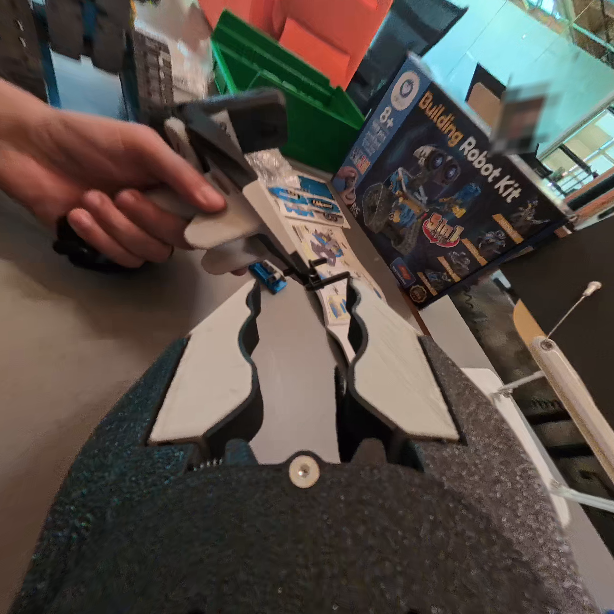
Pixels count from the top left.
* **depth at the grey table located at <99, 332> (cm):** 19
* **depth order the open instruction booklet located at <318, 239> vs the point at <13, 551> - farther:** open instruction booklet located at <318, 239>
* **camera range to the dark kit box located at <448, 206> (cm):** 38
* **camera-to-green bin located at <320, 131> distance (cm):** 47
* **depth reading for the point at <20, 445> (cm):** 14
